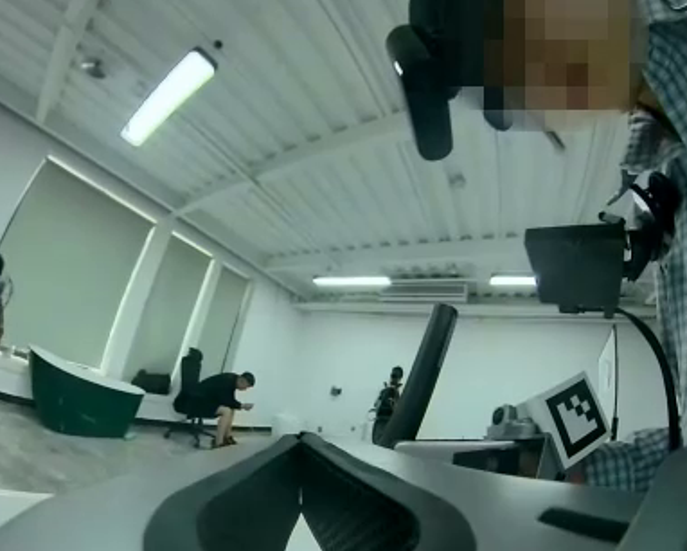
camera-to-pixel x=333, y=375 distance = 4.81 meters
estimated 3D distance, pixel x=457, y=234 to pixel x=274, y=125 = 2.39 meters
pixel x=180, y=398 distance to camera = 2.78 meters
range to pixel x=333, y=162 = 2.51 meters
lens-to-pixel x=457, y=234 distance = 3.28 meters
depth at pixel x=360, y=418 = 4.34 meters
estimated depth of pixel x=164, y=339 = 3.15 meters
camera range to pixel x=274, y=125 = 2.16 meters
